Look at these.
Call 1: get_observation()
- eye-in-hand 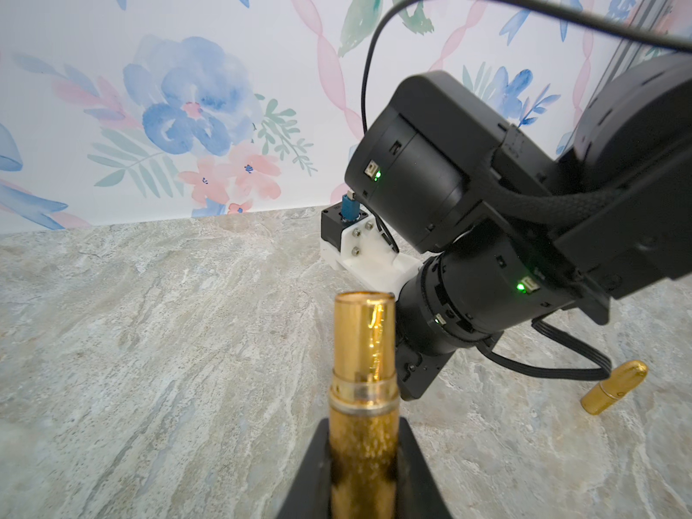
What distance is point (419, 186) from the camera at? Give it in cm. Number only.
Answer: 13
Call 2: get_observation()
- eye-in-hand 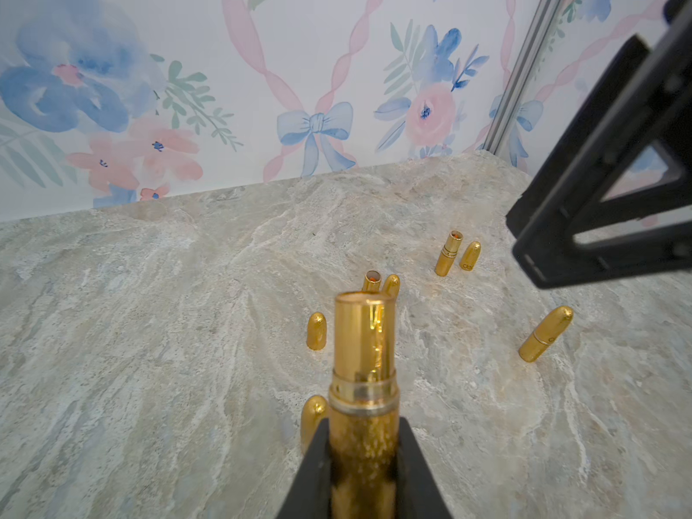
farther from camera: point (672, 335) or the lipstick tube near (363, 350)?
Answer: point (672, 335)
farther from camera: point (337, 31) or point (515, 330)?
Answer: point (337, 31)
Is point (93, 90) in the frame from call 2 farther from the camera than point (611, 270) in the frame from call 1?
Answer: Yes.
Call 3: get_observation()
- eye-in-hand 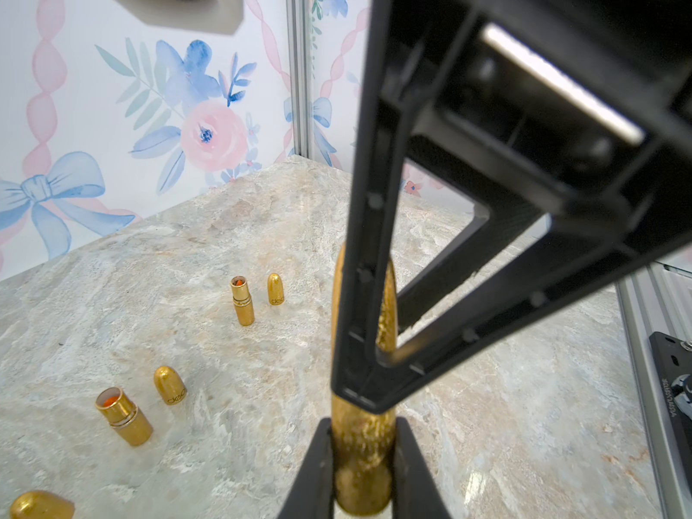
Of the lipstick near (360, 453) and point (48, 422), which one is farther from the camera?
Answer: point (48, 422)
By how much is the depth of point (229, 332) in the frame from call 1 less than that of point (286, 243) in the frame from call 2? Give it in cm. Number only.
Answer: 8
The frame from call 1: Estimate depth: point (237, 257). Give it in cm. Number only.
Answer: 40
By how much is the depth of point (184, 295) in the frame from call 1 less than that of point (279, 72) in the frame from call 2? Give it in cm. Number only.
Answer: 9
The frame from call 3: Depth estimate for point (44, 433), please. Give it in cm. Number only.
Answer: 26
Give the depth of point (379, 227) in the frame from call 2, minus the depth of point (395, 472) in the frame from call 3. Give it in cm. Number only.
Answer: 38
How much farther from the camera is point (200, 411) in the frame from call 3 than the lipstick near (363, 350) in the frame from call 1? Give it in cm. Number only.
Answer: 21
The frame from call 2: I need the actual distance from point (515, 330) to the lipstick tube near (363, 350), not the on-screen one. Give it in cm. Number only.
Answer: 33
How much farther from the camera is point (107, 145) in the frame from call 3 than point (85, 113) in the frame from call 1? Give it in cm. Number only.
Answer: 7
